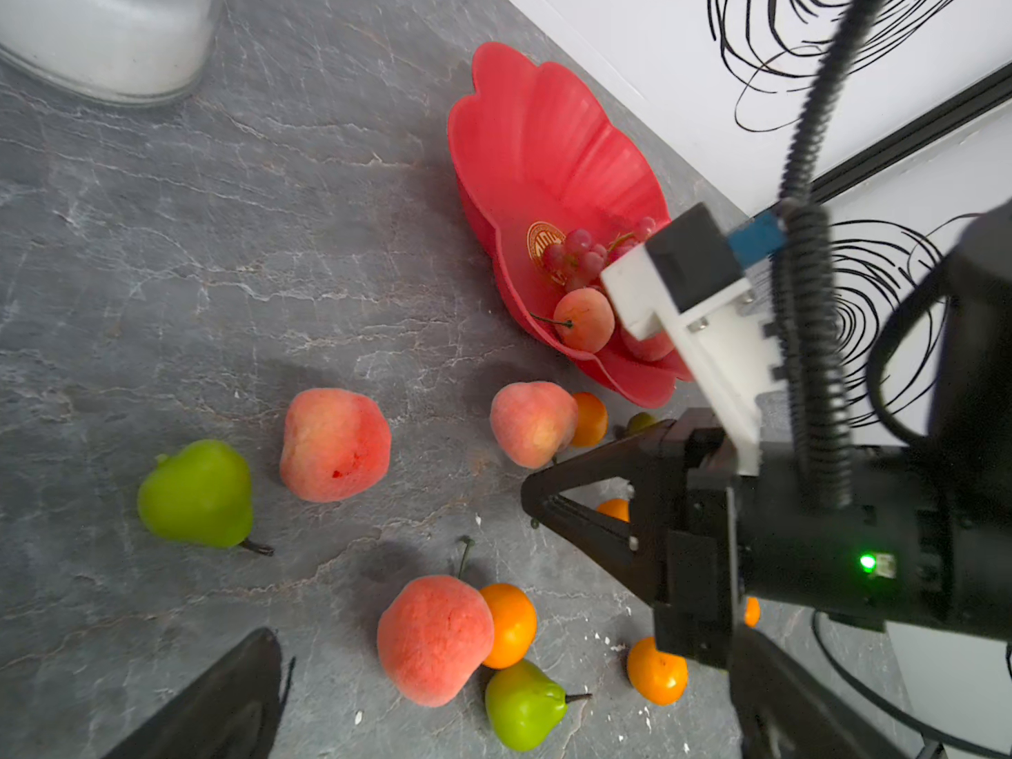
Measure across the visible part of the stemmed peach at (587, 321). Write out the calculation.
Physical size ≈ 4.0 cm
Edge pixels: (561, 299), (608, 340)
Size in the image = √((608 - 561)² + (340 - 299)²) = 62 px
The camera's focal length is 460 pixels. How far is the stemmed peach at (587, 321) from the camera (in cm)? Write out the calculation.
Depth = focal length · physical size / size in the image = 460 · 4.0 / 62 = 29.7 cm
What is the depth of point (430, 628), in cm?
16.8
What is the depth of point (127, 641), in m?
0.14
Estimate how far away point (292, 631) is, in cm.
17.2
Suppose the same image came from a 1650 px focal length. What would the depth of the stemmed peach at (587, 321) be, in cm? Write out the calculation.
Depth = focal length · physical size / size in the image = 1650 · 4.0 / 62 = 106.5 cm
